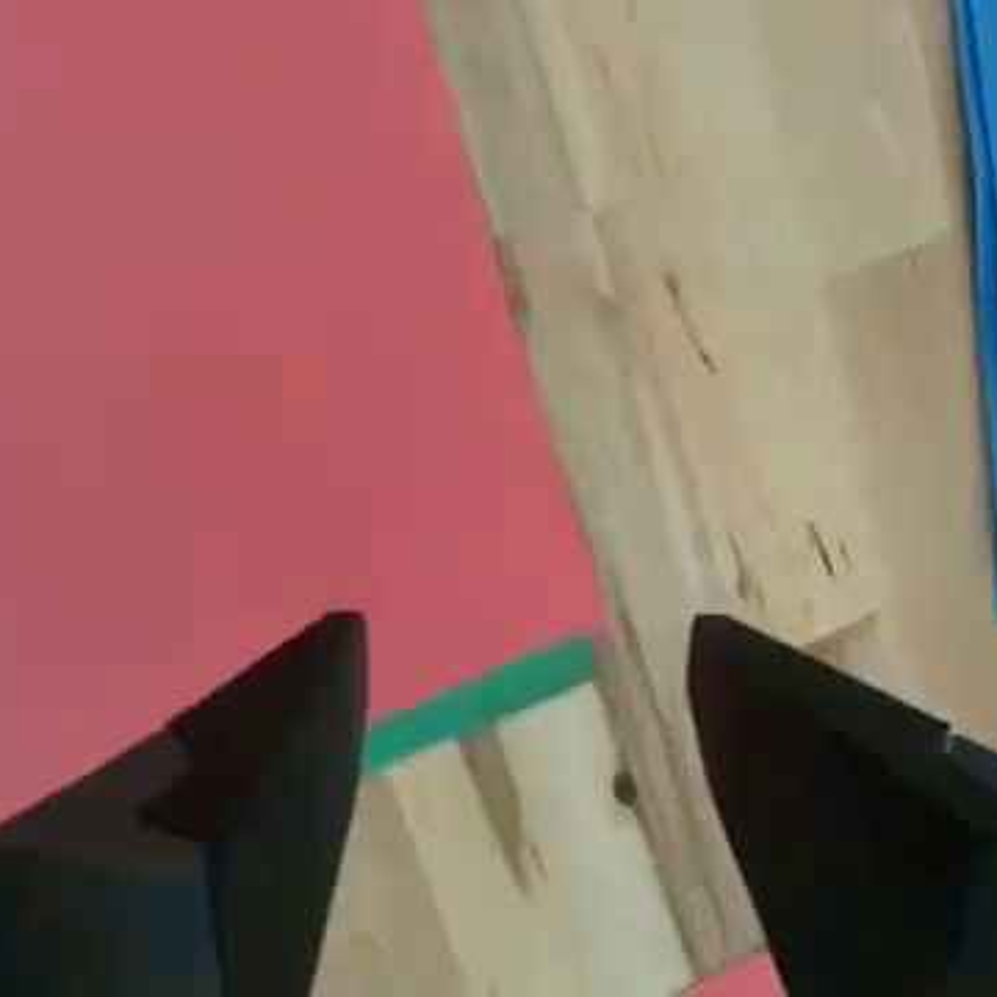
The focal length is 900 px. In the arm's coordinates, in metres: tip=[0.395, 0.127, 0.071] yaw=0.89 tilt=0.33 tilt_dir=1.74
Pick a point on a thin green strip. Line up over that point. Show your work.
Thin green strip: at (555, 668)
Spot straight below the gripper: (419, 544)
Gap right in the picture ≈ 0.032 m
Gap up in the picture ≈ -0.030 m
Picture right, in the arm's axes = (cos(yaw), sin(yaw)) = (cos(0.89), sin(0.89)) = (0.629, 0.777)
Picture up, in the arm's axes = (-sin(yaw), cos(yaw)) = (-0.777, 0.629)
Move = gap right × picture right + gap up × picture up = 0.032 × (0.629, 0.777) + (-0.030) × (-0.777, 0.629) = (0.043, 0.006) m
Target = tip + move = (0.395, 0.127) + (0.043, 0.006) = (0.438, 0.133) m
Distance to move = √(0.043² + 0.006²) = 0.043 m
Lined up already (within 0.02 m)? 0.043 ≥ 0.02, so no
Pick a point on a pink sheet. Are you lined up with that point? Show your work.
Pink sheet: at (56, 391)
Spot straight below the gripper: (419, 544)
Gap right in the picture ≈ -0.070 m
Gap up in the picture ≈ 0.032 m
Picture right, in the arm's axes = (cos(yaw), sin(yaw)) = (cos(0.89), sin(0.89)) = (0.629, 0.777)
Picture up, in the arm's axes = (-sin(yaw), cos(yaw)) = (-0.777, 0.629)
Move = gap right × picture right + gap up × picture up = -0.070 × (0.629, 0.777) + 0.032 × (-0.777, 0.629) = (-0.069, -0.034) m
Target = tip + move = (0.395, 0.127) + (-0.069, -0.034) = (0.326, 0.093) m
Distance to move = √((-0.069)² + (-0.034)²) = 0.077 m
Lined up (within 0.02 m)? 0.077 ≥ 0.02, so no
